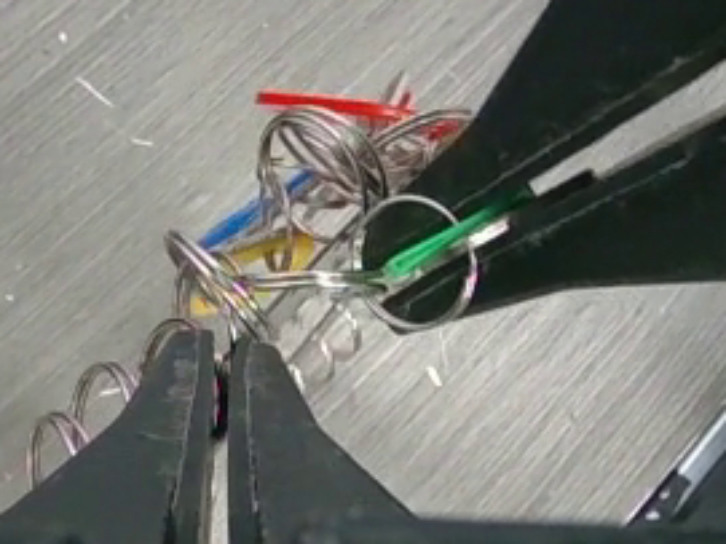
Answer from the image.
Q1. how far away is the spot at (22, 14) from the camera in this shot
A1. 39.0 centimeters.

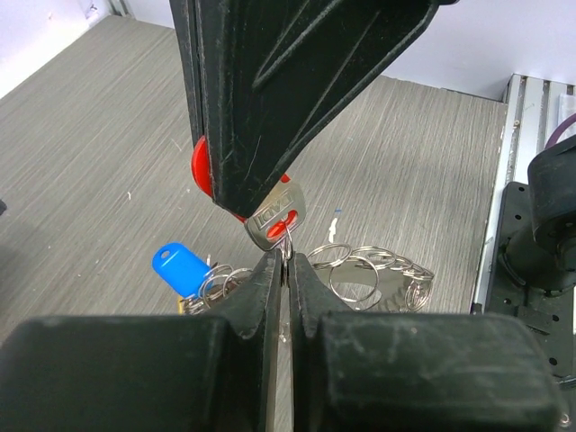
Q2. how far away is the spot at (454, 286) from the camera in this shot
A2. 34.6 centimeters.

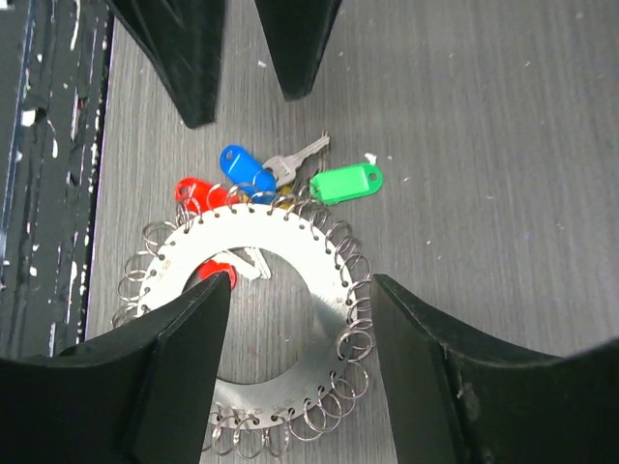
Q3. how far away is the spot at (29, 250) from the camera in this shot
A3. 26.0 centimeters.

